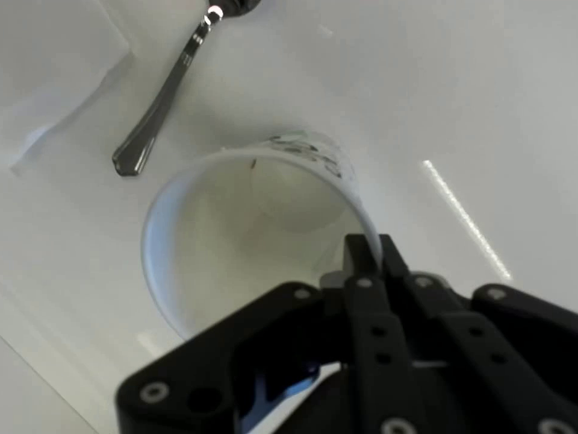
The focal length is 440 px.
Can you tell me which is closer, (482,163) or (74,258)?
(482,163)

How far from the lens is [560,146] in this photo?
241mm

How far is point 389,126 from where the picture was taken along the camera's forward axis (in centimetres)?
25.2

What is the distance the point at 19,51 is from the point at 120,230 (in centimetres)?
12.6

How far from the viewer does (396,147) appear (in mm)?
255

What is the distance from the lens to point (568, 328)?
0.104 m

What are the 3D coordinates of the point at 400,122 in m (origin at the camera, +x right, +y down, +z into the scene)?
(0.063, -0.053, 0.250)

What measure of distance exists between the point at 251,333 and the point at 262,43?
19.3cm

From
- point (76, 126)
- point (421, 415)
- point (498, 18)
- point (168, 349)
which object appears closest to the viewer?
point (421, 415)

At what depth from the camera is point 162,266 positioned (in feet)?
0.546

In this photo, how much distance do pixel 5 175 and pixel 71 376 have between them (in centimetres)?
16.8

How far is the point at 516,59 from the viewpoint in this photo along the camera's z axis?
0.756 ft

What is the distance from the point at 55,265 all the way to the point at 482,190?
0.293m

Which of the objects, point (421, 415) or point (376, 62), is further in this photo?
point (376, 62)

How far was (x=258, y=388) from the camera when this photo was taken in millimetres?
105

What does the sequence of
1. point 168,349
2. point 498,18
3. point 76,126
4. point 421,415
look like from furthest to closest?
point 168,349, point 76,126, point 498,18, point 421,415

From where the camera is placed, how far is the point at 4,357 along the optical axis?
365 millimetres

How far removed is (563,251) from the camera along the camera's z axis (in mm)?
258

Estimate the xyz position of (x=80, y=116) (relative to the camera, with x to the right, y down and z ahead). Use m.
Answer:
(-0.132, -0.064, 0.279)

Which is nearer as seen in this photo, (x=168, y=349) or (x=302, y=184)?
(x=302, y=184)

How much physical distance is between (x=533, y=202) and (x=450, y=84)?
8.3 cm

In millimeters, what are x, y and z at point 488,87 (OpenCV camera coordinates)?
(106, -69, 237)

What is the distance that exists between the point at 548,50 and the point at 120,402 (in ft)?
0.819
